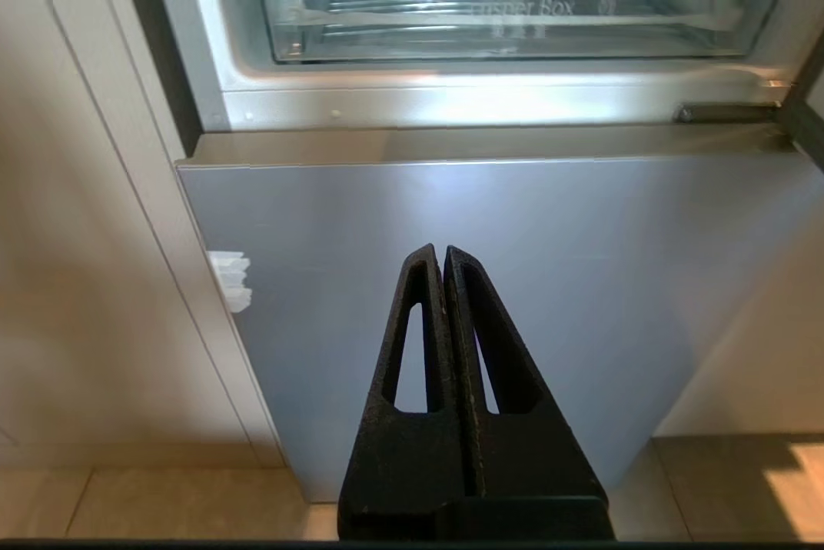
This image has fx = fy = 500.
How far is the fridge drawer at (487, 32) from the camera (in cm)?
45.6
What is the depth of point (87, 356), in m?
0.750
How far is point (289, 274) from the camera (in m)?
0.524
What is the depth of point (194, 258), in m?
0.621
